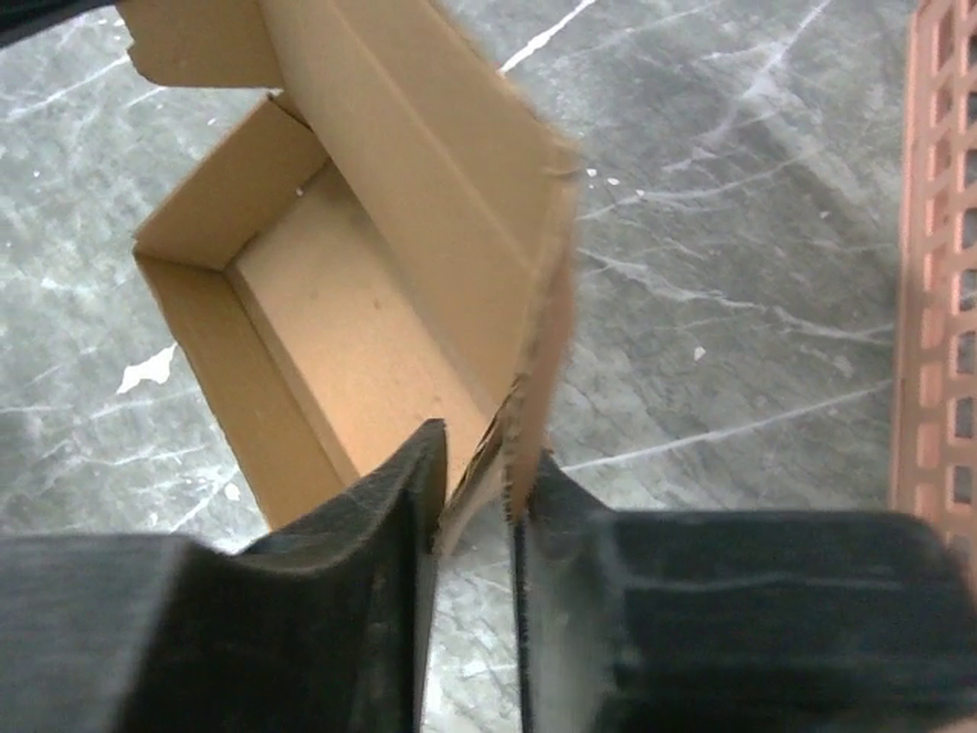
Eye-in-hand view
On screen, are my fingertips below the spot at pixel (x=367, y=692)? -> No.
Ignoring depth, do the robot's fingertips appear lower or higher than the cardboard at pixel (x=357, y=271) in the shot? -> Lower.
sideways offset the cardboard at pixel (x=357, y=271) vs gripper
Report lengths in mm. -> Left 63 millimeters.
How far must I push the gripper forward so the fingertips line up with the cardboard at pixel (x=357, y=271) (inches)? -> About 5.0 inches.
